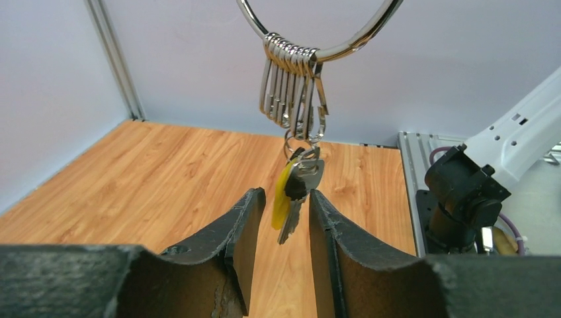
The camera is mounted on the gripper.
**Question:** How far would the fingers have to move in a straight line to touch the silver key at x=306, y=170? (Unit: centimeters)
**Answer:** 2.6

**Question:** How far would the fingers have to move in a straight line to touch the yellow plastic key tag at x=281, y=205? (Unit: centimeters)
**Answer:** 1.6

